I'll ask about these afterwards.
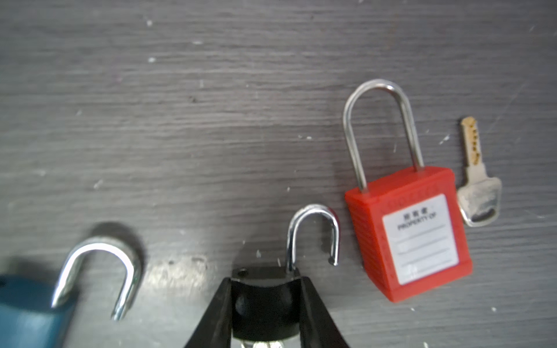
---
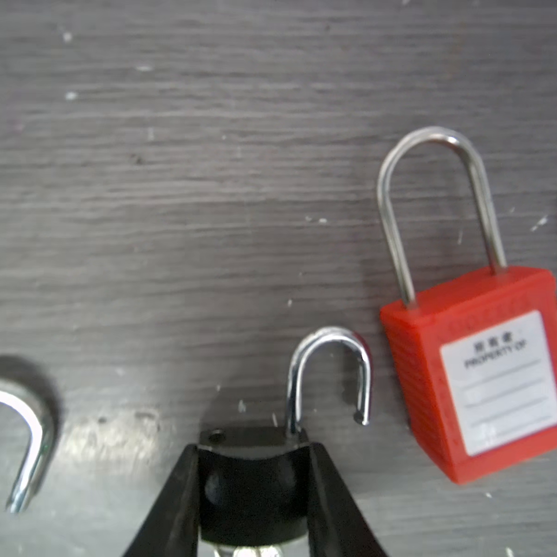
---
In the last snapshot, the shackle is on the right.
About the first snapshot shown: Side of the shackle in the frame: right.
